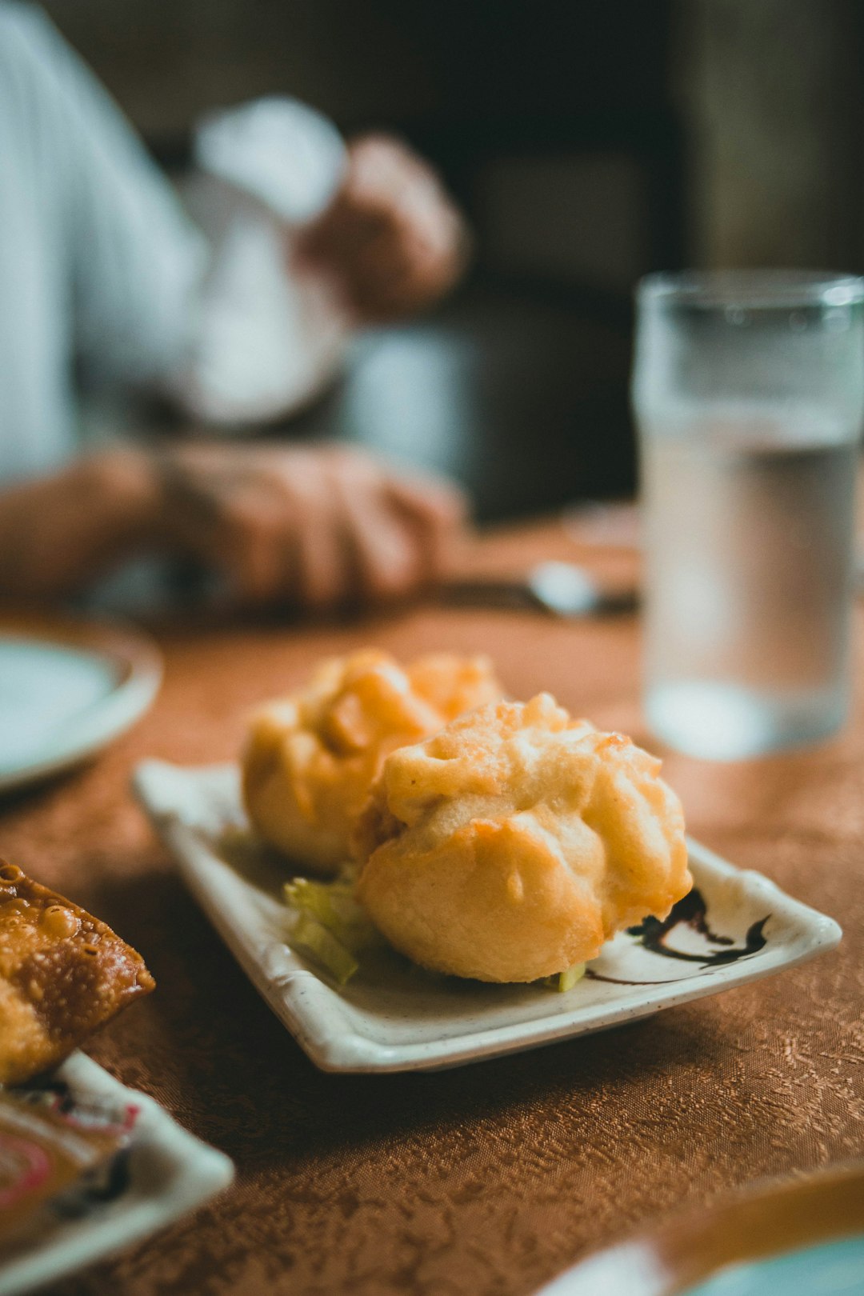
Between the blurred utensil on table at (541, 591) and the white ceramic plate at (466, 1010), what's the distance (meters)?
Straight line: 0.351 meters.
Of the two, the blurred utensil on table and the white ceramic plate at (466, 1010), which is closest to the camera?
The white ceramic plate is closest.
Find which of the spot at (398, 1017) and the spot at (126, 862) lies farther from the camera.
The spot at (126, 862) is the more distant one.
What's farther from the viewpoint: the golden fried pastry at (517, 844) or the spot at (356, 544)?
The spot at (356, 544) is deeper.
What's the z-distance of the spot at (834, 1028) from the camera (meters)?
0.426 meters, roughly.
